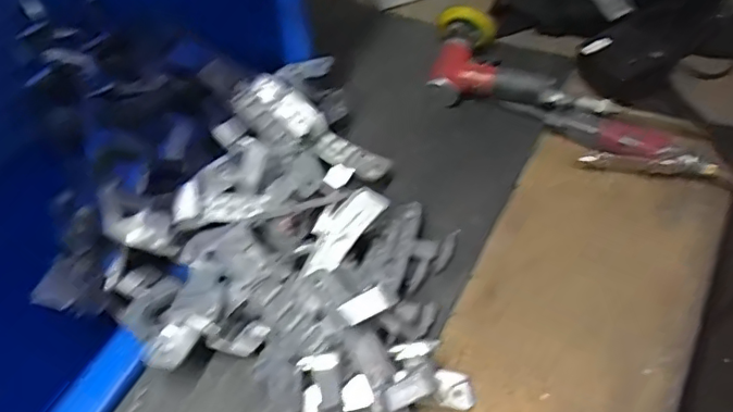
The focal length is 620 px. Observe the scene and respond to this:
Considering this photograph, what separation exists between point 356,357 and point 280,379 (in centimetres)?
6.3

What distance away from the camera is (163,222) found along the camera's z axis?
0.493 meters

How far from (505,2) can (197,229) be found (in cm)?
50.0

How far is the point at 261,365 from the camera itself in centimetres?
49.9

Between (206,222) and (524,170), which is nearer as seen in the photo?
(206,222)

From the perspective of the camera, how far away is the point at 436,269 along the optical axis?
1.927ft

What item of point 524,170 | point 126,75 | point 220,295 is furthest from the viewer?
point 126,75

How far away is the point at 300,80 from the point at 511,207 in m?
0.247

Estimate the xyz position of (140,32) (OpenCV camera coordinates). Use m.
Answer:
(-0.253, -0.195, 0.698)

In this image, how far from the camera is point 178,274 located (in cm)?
56.3

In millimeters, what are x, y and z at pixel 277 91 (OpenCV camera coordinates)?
(-88, -113, 615)

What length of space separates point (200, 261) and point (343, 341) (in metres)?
0.159

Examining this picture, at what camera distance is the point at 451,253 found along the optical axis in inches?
23.14

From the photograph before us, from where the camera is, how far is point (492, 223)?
0.628 meters

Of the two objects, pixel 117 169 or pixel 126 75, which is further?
pixel 126 75

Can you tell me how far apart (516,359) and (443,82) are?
33.4cm

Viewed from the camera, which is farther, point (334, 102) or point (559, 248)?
point (334, 102)

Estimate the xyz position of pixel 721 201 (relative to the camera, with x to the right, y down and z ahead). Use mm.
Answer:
(351, -4, 614)

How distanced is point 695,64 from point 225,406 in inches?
24.40

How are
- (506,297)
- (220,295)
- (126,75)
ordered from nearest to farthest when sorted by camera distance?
(220,295) → (506,297) → (126,75)

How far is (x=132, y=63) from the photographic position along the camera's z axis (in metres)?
0.727

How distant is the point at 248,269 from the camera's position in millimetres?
493

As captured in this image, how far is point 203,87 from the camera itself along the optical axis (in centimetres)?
59.0
